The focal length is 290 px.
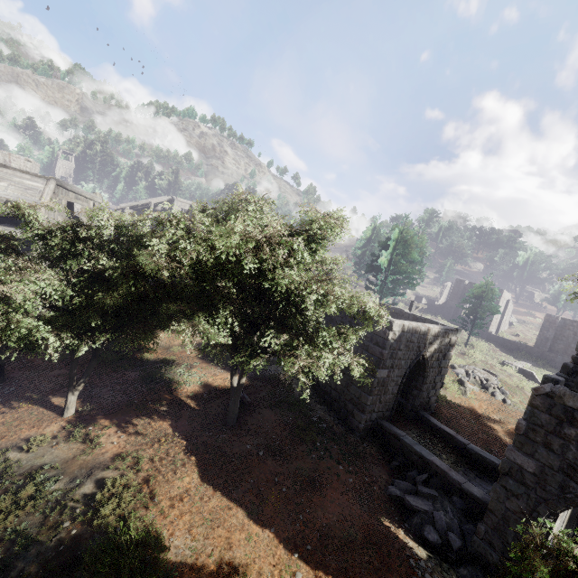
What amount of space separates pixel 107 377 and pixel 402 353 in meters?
13.6

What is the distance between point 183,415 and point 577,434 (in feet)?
39.2

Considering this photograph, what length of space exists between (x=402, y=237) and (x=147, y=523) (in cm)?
2794

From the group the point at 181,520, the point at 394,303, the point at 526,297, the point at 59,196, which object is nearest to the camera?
the point at 181,520

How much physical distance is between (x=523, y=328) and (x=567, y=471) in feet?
169

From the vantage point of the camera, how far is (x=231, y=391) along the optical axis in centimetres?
1074

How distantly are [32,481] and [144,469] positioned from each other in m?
2.85

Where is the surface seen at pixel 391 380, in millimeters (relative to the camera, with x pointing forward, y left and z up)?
(12758, -4525, -4047)

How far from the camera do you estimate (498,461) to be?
12.0 m

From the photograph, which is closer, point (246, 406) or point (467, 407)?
point (246, 406)

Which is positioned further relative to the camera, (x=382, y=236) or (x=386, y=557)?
(x=382, y=236)

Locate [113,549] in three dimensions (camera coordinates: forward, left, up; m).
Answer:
(6.46, 3.93, -5.82)

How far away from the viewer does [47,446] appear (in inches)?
364

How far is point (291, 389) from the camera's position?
13906 millimetres

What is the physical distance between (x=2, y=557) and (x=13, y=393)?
7747mm

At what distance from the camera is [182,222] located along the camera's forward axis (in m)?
8.19

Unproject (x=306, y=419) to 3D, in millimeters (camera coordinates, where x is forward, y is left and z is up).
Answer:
(12203, -744, -5510)

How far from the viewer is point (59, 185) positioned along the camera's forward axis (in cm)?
1655

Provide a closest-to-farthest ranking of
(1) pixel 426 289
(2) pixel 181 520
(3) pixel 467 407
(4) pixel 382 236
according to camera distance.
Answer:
(2) pixel 181 520 → (3) pixel 467 407 → (4) pixel 382 236 → (1) pixel 426 289

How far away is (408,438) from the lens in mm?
11953

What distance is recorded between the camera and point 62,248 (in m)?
8.56

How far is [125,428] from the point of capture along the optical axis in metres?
10.1

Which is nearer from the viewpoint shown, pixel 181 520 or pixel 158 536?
pixel 158 536
